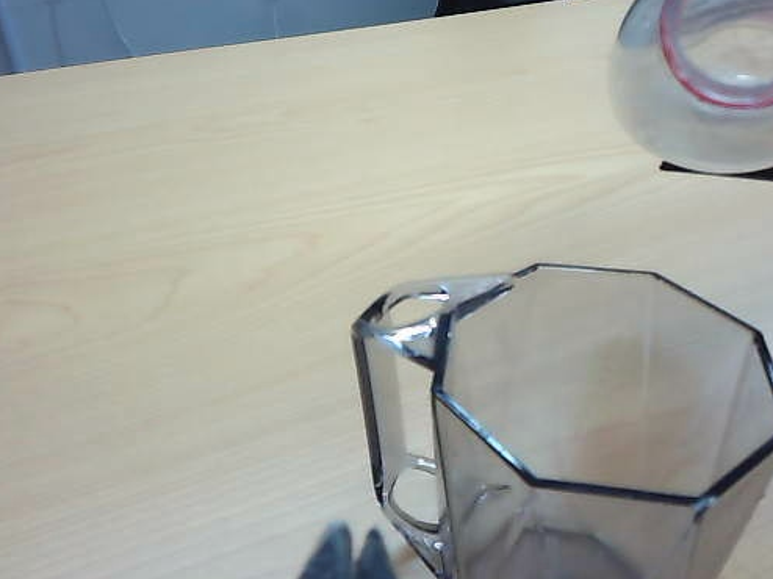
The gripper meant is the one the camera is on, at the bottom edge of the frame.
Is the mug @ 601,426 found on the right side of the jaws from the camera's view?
yes

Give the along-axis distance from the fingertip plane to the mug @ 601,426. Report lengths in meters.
about 0.105 m

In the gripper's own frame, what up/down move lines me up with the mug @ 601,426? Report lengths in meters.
0.069 m down

